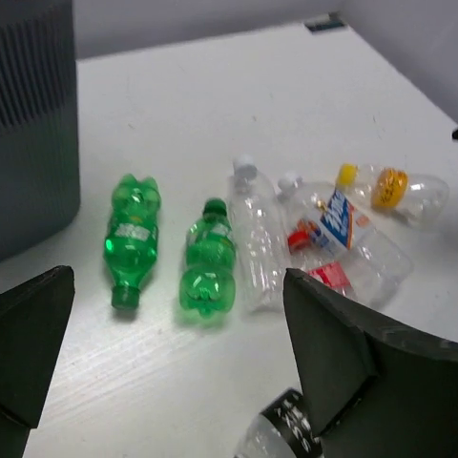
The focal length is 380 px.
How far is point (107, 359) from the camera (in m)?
0.397
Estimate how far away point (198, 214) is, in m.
0.509
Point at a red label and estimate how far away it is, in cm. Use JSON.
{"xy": [329, 274], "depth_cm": 43.2}
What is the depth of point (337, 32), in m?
0.813
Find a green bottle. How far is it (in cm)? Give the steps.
Position in the image: (131, 243)
Opposite edges: (105, 240), (157, 244)
Apparent size = sqrt((157 - 105)^2 + (244 - 240)^2) = 52 px
Physical size ≈ 5.7 cm
Depth = focal length * physical size / apparent size = 380 * 5.7 / 52 = 41.7 cm
